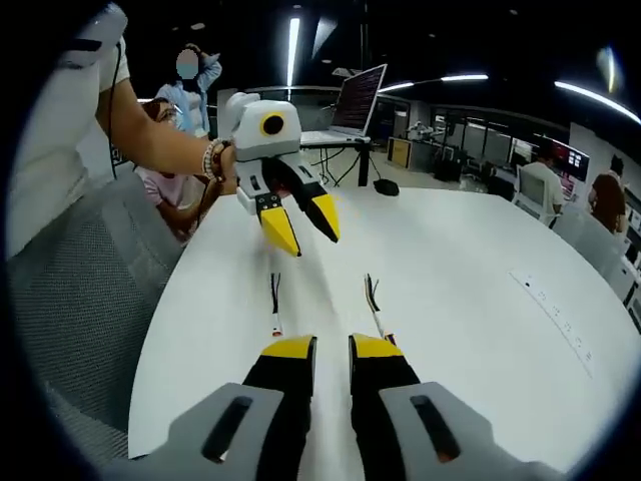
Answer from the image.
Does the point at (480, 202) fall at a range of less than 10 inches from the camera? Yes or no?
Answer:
no
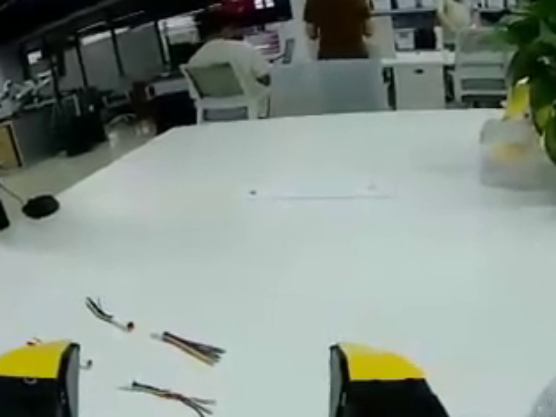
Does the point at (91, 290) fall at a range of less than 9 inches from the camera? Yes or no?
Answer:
no
